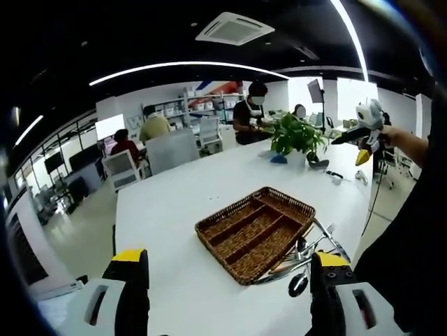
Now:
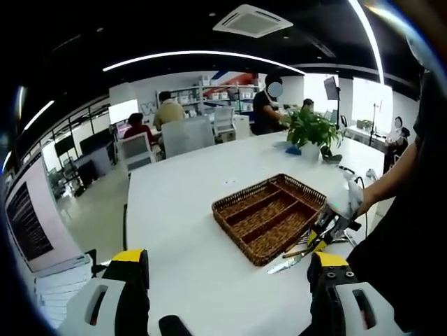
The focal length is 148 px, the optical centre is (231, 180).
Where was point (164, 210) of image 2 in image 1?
[149, 232]
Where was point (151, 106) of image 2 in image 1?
[137, 119]
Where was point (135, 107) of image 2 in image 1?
[121, 122]
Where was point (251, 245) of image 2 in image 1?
[236, 265]
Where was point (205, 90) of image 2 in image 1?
[190, 101]
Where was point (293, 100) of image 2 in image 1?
[278, 105]
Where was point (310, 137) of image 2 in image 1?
[295, 145]
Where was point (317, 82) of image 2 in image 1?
[301, 85]
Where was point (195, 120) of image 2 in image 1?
[179, 133]
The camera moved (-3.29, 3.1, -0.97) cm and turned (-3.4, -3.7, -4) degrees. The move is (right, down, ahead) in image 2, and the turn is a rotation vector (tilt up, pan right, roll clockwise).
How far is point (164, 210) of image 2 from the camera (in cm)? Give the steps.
In image 1: (149, 232)
Lens distortion: too large to triangulate
Estimated depth ≈ 48.8 cm
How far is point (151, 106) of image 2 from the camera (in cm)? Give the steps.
In image 1: (137, 119)
Lens distortion: too large to triangulate
Estimated depth ≈ 353.6 cm
